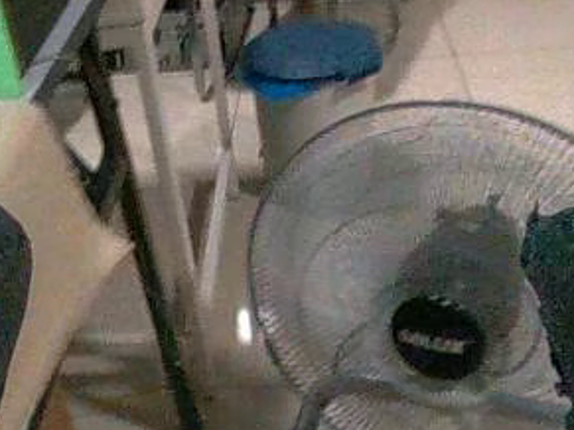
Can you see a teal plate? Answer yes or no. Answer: no
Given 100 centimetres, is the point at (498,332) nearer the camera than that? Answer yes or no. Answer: yes
